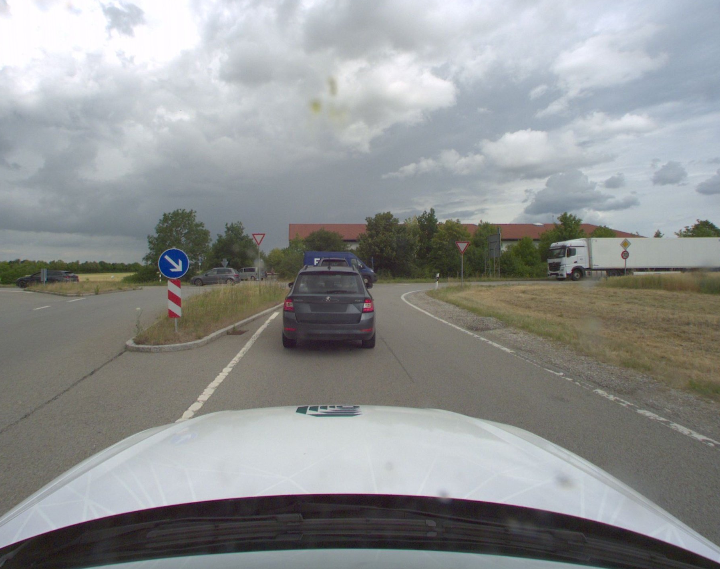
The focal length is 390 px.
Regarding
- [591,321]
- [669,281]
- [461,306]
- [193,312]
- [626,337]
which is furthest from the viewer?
[669,281]

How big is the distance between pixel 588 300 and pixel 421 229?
39.0m

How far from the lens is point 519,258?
4900 cm

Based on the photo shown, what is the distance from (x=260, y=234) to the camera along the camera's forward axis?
74.3 feet

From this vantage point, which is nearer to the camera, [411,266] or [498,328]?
[498,328]

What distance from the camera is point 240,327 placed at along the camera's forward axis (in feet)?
28.7

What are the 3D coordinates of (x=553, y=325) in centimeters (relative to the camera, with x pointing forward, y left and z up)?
(1004, -463, -94)

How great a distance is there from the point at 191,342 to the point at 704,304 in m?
16.8

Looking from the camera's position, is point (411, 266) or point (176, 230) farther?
point (411, 266)

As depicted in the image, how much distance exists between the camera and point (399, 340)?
7715 mm

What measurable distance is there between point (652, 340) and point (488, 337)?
3382 millimetres

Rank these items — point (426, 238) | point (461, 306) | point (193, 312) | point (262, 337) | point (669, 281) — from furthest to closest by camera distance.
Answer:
point (426, 238), point (669, 281), point (461, 306), point (193, 312), point (262, 337)

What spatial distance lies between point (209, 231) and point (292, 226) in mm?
26683

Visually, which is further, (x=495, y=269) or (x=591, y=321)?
(x=495, y=269)

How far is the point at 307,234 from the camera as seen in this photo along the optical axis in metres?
65.0

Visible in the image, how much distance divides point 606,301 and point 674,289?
6948mm

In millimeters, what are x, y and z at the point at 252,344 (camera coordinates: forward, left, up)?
(7113, 2018, -1081)

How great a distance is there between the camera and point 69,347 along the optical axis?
6.80 metres

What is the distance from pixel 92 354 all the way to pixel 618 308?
1533cm

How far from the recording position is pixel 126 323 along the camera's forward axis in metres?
9.58

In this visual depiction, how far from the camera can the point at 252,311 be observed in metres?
10.4

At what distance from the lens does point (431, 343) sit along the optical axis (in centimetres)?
757

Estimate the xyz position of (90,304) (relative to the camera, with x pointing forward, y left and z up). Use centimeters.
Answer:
(1440, 1064, -77)
